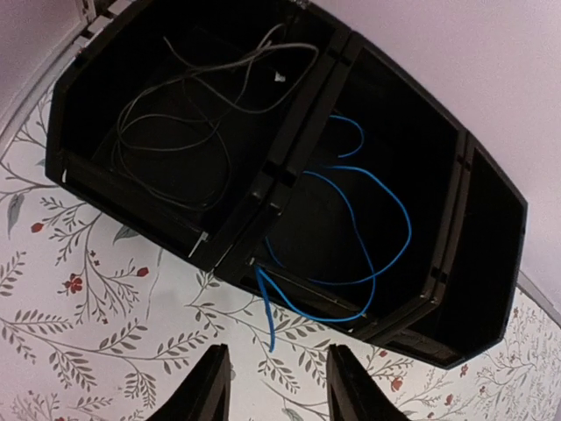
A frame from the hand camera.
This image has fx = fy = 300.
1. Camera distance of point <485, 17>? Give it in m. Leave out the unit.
0.122
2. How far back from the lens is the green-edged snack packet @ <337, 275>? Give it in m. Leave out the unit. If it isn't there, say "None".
None
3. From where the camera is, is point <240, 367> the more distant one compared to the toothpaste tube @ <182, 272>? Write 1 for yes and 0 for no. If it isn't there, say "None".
None
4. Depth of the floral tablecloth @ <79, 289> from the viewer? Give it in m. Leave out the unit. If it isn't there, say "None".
0.167
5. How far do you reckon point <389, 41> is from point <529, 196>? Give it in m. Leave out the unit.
0.214
